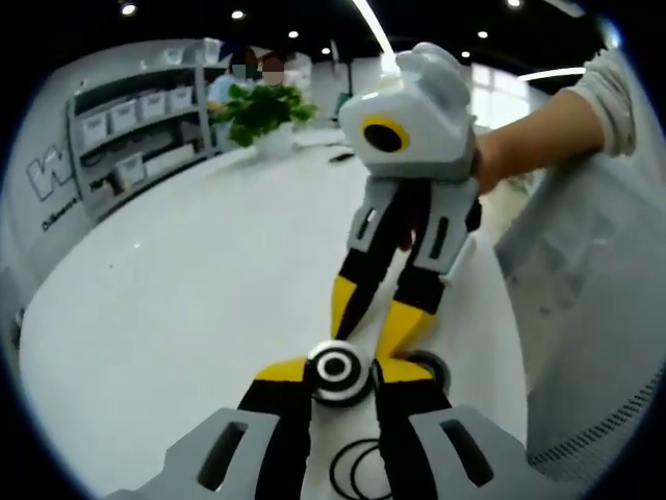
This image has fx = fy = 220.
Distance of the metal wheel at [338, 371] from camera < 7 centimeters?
no
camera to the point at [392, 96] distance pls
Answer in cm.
8.8
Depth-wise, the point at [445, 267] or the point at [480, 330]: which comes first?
point at [445, 267]
